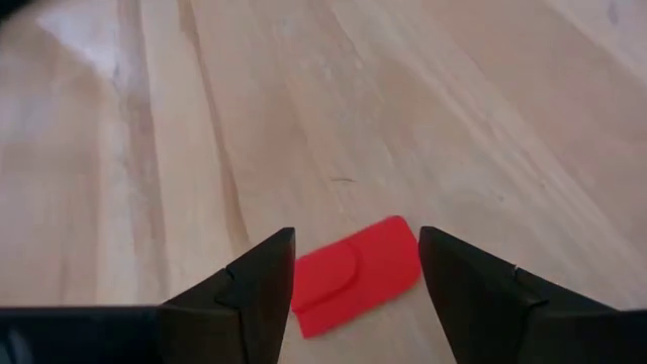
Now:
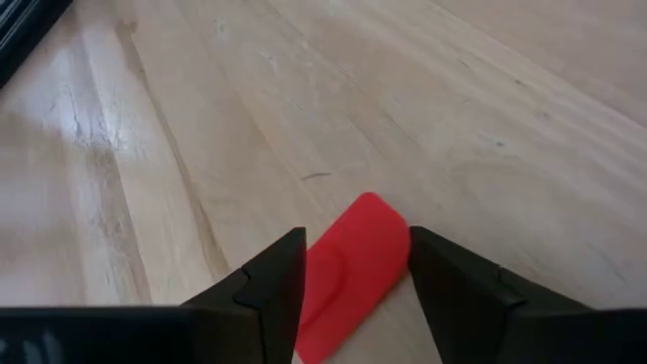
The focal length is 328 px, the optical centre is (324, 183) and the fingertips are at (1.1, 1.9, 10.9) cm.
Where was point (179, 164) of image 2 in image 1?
[217, 133]
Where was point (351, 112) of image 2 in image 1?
[386, 135]
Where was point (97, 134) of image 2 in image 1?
[136, 80]
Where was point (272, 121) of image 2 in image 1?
[315, 126]
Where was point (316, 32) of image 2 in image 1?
[373, 58]
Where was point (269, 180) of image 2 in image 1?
[301, 173]
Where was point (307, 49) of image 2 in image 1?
[360, 69]
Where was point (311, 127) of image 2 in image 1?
[349, 141]
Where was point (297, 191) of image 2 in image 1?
[324, 189]
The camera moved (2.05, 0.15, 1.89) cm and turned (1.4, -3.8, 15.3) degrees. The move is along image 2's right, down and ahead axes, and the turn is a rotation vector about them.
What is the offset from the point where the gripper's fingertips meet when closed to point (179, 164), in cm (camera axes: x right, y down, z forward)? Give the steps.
Match in image 1: (217, 133)
Lens distortion: small
With the camera's turn undone = (217, 133) rotated by (-1.4, 3.8, -15.3) degrees = (233, 168)
Shift in x = 233 − 179 = 54 px
Pixels from centre = 233 − 324 = -91 px
Depth = (focal length × move right − pixels from centre × move ahead) ÷ shift = (328 × 2.05 − (-91) × 1.89) ÷ 54 = (672.4 − (-171.99)) ÷ 54 = 844.39 ÷ 54 = 15.6 cm
Right of the camera = (x − centre x) × depth ÷ focal length = (179 − 324) × 15.6 ÷ 328 = -6.9 cm
Down from the camera = (y − centre y) × depth ÷ focal length = (164 − 183) × 15.6 ÷ 328 = -0.9 cm
From the fingertips = (right, down, depth) − fingertips = (-6.9, -0.9, 15.6) − (1.1, 1.9, 10.9) = (-8.0, -2.8, 4.7) cm
Would the fingertips close on that exact spot? no
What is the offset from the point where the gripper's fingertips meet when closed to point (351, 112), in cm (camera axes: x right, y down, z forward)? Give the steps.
Match in image 1: (386, 135)
Lens distortion: small
With the camera's turn undone = (386, 135) rotated by (-1.4, 3.8, -15.3) degrees = (394, 125)
Shift in x = 394 − 351 = 43 px
Pixels from centre = 394 − 324 = 70 px
Depth = (focal length × move right − pixels from centre × move ahead) ÷ shift = (328 × 2.05 − 70 × 1.89) ÷ 43 = (672.4 − 132.3) ÷ 43 = 540.1 ÷ 43 = 12.6 cm
Right of the camera = (x − centre x) × depth ÷ focal length = (351 − 324) × 12.6 ÷ 328 = 1.0 cm
Down from the camera = (y − centre y) × depth ÷ focal length = (112 − 183) × 12.6 ÷ 328 = -2.7 cm
From the fingertips = (right, down, depth) − fingertips = (1.0, -2.7, 12.6) − (1.1, 1.9, 10.9) = (-0.1, -4.6, 1.7) cm
Would the fingertips close on that exact spot? no
